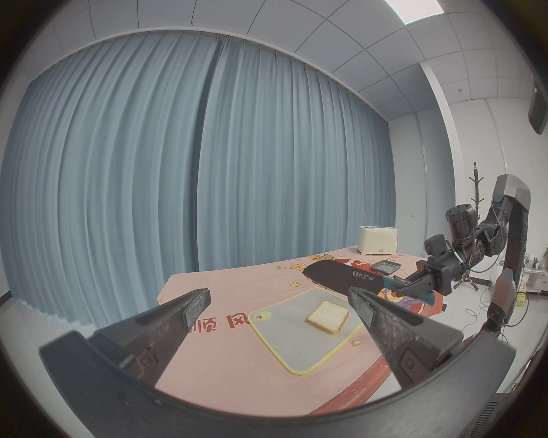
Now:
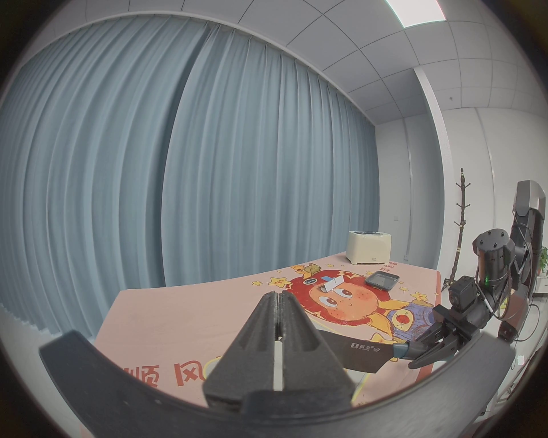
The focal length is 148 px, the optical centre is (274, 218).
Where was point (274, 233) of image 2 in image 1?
[293, 229]
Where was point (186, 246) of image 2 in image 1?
[217, 241]
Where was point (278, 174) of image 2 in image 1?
[296, 176]
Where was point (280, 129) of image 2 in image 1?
[296, 134]
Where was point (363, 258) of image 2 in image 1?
[371, 250]
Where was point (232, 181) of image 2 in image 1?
[255, 184]
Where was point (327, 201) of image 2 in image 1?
[342, 199]
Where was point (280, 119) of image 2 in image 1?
[295, 125]
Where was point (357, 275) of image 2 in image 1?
[364, 263]
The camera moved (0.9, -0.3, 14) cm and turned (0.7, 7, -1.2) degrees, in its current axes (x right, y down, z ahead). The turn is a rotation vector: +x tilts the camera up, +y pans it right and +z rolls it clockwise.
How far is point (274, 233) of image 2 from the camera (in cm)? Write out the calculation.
In image 1: (293, 229)
Lens distortion: small
Without the rotation = (293, 229) rotated by (-0.7, -7, 1.2) degrees = (275, 231)
Shift in y = 231 - 233 = -2 px, too small to triangulate
Depth ≈ 117.6 cm
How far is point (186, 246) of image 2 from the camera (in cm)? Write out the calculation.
In image 1: (217, 241)
Lens distortion: too large to triangulate
Depth ≈ 83.8 cm
